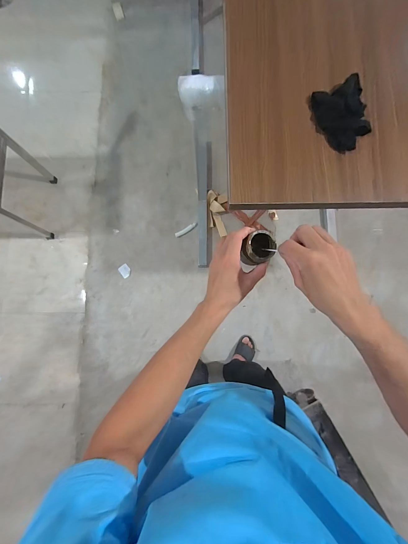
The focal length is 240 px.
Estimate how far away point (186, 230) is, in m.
1.424
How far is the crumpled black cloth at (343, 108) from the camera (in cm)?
61.3
